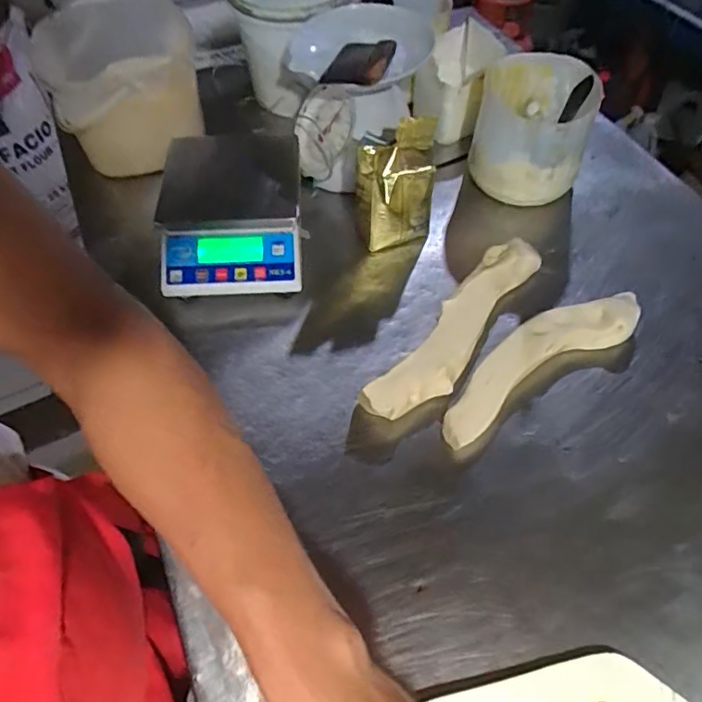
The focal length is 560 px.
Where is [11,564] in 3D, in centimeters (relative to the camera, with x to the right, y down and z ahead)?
(-16.6, 10.4, 27.2)

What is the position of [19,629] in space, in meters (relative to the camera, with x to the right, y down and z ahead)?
(-0.162, 0.137, 0.273)

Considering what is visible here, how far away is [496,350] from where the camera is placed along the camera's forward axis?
2.162ft

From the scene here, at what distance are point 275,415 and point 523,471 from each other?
27.9 centimetres

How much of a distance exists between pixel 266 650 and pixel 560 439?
433 mm

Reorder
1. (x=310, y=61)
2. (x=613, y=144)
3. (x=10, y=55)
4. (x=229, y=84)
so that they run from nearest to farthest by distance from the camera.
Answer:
(x=310, y=61), (x=613, y=144), (x=229, y=84), (x=10, y=55)

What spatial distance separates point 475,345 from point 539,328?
79 mm

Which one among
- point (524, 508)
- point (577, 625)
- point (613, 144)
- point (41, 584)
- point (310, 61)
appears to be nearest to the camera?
point (41, 584)

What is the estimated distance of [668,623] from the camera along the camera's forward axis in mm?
502

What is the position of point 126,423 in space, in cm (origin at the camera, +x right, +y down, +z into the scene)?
(-12.5, 4.0, 30.9)

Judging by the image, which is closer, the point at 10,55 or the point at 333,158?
the point at 333,158

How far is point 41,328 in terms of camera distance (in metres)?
0.30

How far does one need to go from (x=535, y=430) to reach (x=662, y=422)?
0.14 m

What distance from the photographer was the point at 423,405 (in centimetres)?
62.7

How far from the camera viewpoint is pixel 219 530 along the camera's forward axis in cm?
29.3

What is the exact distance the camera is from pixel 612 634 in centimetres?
49.1

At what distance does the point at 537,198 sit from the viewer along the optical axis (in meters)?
0.79

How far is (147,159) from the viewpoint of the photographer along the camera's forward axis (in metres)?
0.83

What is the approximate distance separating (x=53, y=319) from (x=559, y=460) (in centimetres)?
50.0

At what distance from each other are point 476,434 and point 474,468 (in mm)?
36

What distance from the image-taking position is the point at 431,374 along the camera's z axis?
0.63m

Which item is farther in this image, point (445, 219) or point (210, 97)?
point (210, 97)

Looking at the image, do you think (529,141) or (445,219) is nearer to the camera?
(529,141)
